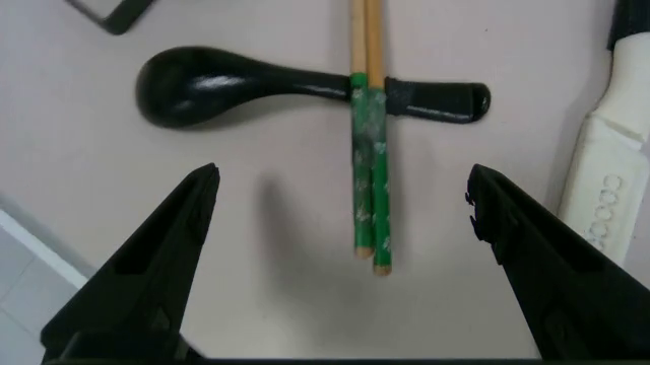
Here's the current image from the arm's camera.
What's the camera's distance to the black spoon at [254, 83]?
13.7cm

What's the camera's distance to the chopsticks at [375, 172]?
12.2cm

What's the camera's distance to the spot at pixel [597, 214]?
13.0cm

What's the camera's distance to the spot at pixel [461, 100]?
13.9cm

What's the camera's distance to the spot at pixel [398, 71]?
14.6cm

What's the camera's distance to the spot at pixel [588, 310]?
6.7cm

